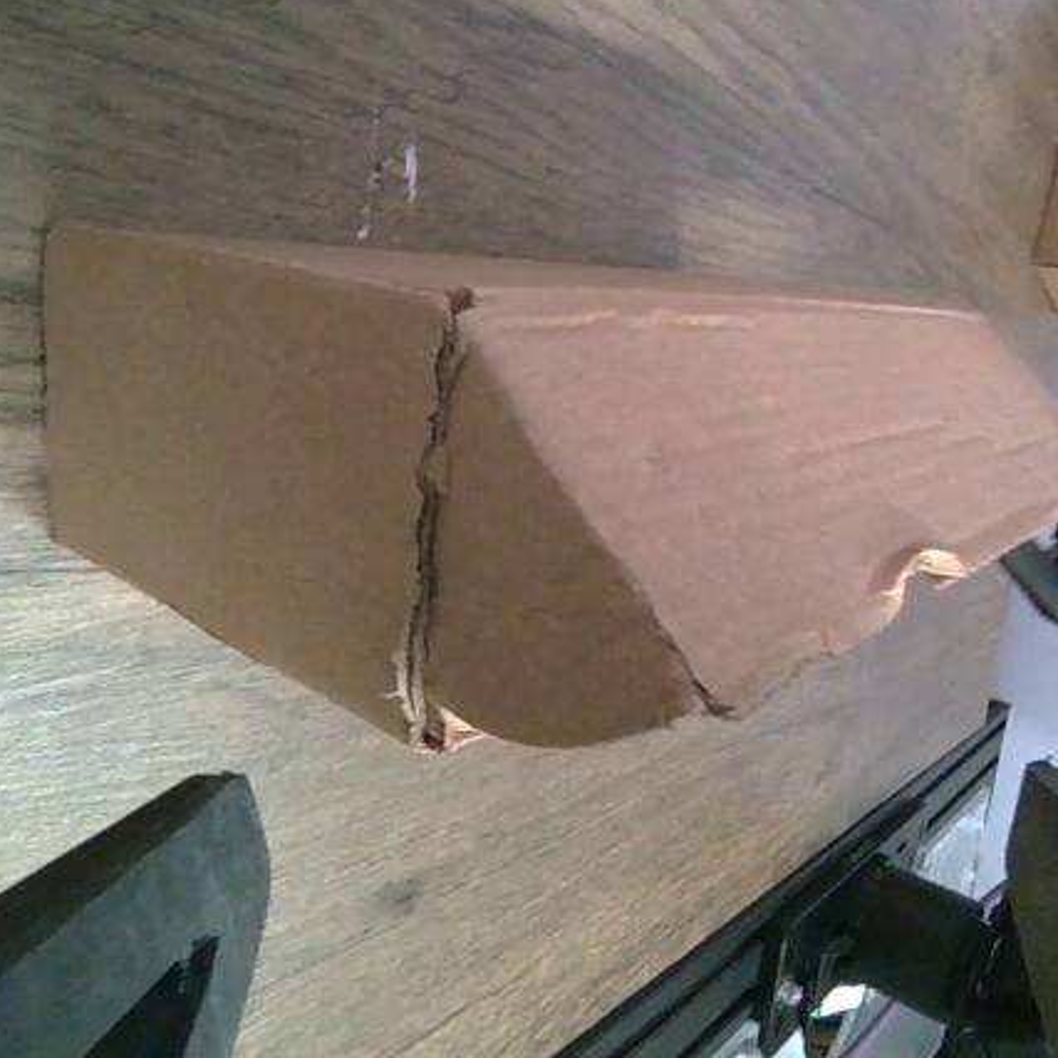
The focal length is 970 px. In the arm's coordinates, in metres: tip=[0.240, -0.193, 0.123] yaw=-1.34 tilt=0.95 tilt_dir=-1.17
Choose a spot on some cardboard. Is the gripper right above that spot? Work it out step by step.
Cardboard: pixel (531, 501)
Going straight down, the gripper lands at: (434, 733)
Error right in the image ≈ 0.001 m
Error up in the image ≈ 0.032 m
Image right, in the arm's axes = (cos(yaw), sin(yaw)) = (cos(-1.34), sin(-1.34)) = (0.229, -0.973)
Image up, in the arm's axes = (-sin(yaw), cos(yaw)) = (0.973, 0.229)
Move = error right × image right + error up × image up = 0.001 × (0.229, -0.973) + 0.032 × (0.973, 0.229) = (0.031, 0.006) m
New position = tip + move = (0.240, -0.193) + (0.031, 0.006) = (0.271, -0.187) m
Length of the move = √(0.031² + 0.006²) = 0.032 m
Lined up (within 0.02 m)? 0.032 ≥ 0.02, so no
